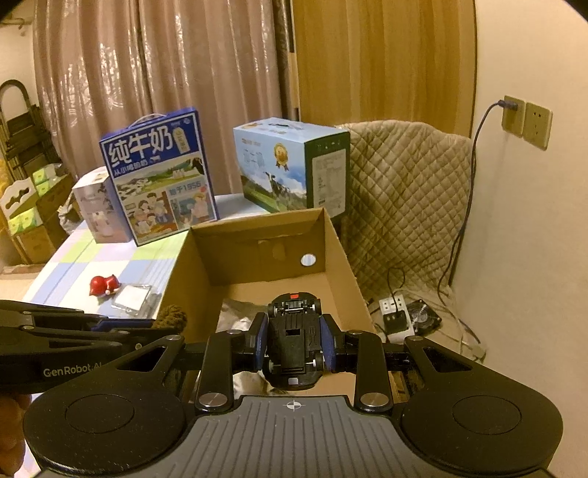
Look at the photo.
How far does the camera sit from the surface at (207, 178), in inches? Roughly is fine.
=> Its depth is about 23 inches.
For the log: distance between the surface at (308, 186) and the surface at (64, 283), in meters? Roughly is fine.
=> Approximately 0.63 meters.
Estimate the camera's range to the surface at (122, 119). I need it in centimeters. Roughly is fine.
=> Looks like 131 centimeters.
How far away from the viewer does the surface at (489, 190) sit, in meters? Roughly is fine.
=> Looks like 0.59 meters.
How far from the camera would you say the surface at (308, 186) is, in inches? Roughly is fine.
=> About 20 inches from the camera.
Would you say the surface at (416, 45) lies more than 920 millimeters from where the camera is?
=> no
